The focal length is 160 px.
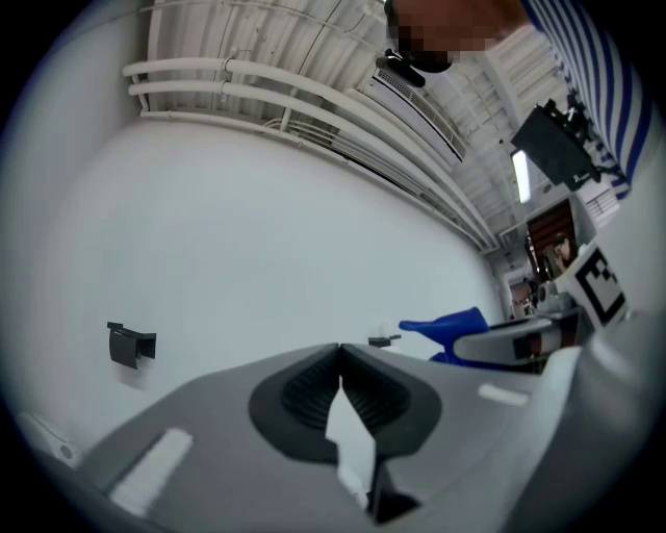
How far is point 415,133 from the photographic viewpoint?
1.152 meters

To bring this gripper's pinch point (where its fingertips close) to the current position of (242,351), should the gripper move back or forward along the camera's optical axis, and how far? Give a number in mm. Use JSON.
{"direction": "forward", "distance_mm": 408}

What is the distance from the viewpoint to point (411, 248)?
4.437 ft

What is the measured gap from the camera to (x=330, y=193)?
109.7 centimetres

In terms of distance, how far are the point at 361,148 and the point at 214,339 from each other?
173.6 centimetres

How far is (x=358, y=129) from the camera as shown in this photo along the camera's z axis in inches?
41.66

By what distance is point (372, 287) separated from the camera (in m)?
0.950

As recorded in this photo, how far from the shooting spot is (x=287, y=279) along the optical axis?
0.719 meters

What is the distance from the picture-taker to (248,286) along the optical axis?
61.9 centimetres

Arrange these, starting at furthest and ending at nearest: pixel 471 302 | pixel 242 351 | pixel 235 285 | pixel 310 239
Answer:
pixel 471 302, pixel 310 239, pixel 235 285, pixel 242 351

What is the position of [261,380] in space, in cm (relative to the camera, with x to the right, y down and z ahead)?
(-3.2, 5.1, 5.6)

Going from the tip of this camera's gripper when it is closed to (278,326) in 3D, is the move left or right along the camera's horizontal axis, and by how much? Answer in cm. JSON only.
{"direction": "left", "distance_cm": 25.1}

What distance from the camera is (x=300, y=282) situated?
2.439ft

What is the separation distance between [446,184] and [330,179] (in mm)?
1568

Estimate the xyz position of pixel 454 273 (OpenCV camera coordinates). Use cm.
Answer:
(150.6, 9.8, 170.3)

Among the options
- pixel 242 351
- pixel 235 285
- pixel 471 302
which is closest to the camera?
pixel 242 351

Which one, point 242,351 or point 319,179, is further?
point 319,179

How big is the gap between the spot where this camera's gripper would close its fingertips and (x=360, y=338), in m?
0.765

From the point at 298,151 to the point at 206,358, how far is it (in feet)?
4.869

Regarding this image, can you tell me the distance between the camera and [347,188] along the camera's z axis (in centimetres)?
121.4

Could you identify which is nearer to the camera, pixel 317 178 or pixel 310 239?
pixel 310 239

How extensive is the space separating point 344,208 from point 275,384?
1155 mm

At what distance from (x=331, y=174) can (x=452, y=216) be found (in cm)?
231.3

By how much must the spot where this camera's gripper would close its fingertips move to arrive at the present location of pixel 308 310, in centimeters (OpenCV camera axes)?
(-13.3, 15.9, 60.2)

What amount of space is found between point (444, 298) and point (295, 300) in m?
1.456

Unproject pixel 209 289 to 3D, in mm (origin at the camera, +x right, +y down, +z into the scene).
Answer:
(-513, 100, 535)

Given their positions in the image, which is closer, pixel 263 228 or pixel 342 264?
pixel 263 228
